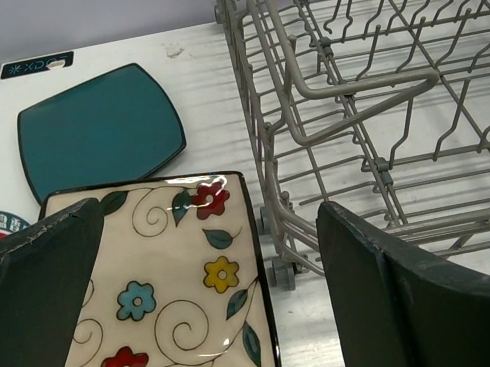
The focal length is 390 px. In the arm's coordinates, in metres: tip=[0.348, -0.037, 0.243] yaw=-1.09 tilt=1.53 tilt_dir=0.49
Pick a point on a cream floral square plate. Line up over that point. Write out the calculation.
Cream floral square plate: at (176, 320)
Going straight down, the gripper lands at: (241, 342)
Offset right in the picture: about -0.055 m
Offset up in the picture: about 0.018 m
Picture right, in the arm's axes = (cos(yaw), sin(yaw)) = (cos(-1.09), sin(-1.09)) = (0.462, -0.887)
Picture up, in the arm's axes = (-sin(yaw), cos(yaw)) = (0.887, 0.462)
Move = offset right * picture right + offset up * picture up = -0.055 * (0.462, -0.887) + 0.018 * (0.887, 0.462) = (-0.009, 0.057) m
Target = tip + move = (0.348, -0.037) + (-0.009, 0.057) = (0.339, 0.020) m
Length of the move = sqrt((-0.009)^2 + 0.057^2) = 0.058 m
Already lined up (within 0.02 m)? 0.058 >= 0.02, so no
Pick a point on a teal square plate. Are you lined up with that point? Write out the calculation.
Teal square plate: at (110, 130)
Going straight down, the gripper lands at: (241, 342)
Offset right in the picture: about -0.150 m
Offset up in the picture: about 0.236 m
Picture right, in the arm's axes = (cos(yaw), sin(yaw)) = (cos(-1.09), sin(-1.09)) = (0.462, -0.887)
Picture up, in the arm's axes = (-sin(yaw), cos(yaw)) = (0.887, 0.462)
Move = offset right * picture right + offset up * picture up = -0.150 * (0.462, -0.887) + 0.236 * (0.887, 0.462) = (0.140, 0.242) m
Target = tip + move = (0.348, -0.037) + (0.140, 0.242) = (0.488, 0.205) m
Length of the move = sqrt(0.140^2 + 0.242^2) = 0.280 m
Lined up (within 0.02 m)? 0.280 >= 0.02, so no
